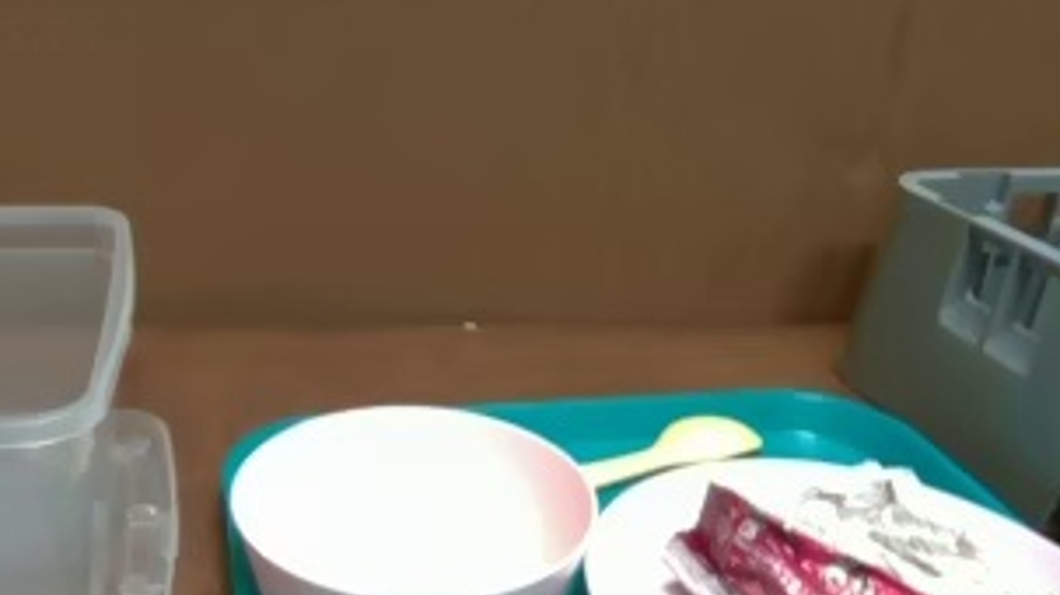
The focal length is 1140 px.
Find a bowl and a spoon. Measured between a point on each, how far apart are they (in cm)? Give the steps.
Bowl: pixel (418, 509), depth ≈ 40.8 cm
Spoon: pixel (704, 439), depth ≈ 48.4 cm
Difference across the image ≈ 12.8 cm
Depth difference = 48.4 - 40.8 = 7.6 cm
Straight-line distance = √(difference across the image² + depth difference²) = √(12.8² + 7.6²) = 14.9 cm
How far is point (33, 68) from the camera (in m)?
0.55
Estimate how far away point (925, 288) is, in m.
0.52
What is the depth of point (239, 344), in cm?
58.7
